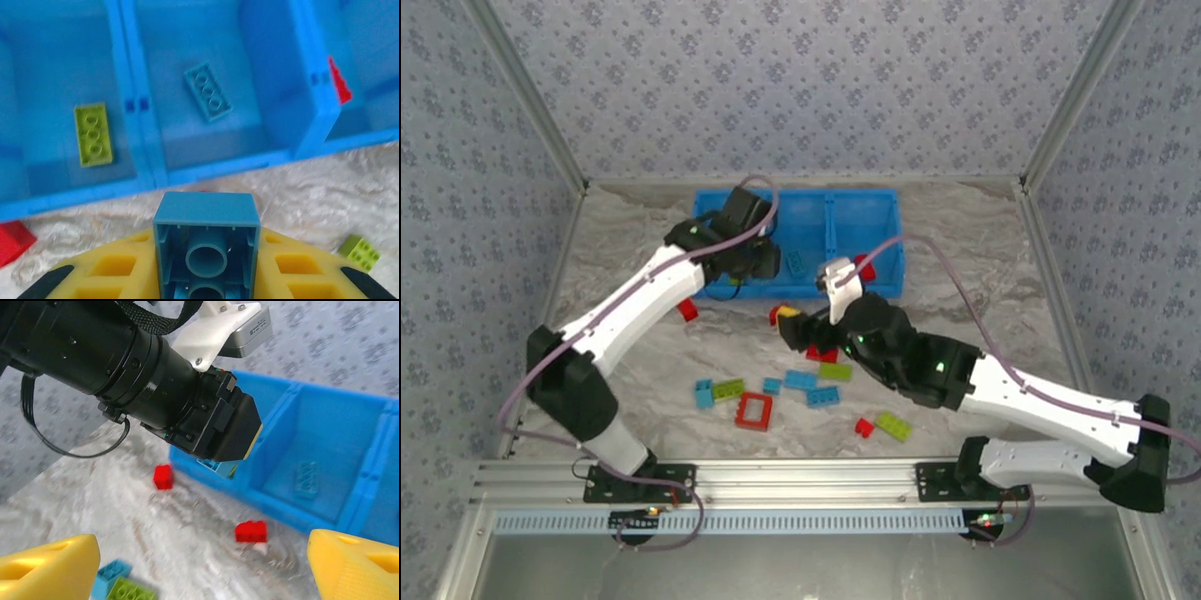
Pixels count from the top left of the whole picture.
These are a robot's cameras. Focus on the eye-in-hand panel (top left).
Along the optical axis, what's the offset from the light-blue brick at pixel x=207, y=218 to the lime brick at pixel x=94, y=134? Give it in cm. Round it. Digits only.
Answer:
19
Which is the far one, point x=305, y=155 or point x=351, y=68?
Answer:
point x=351, y=68
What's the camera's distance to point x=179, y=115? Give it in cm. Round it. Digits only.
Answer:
29
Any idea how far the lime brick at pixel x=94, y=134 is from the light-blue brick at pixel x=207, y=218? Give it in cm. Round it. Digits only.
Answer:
22
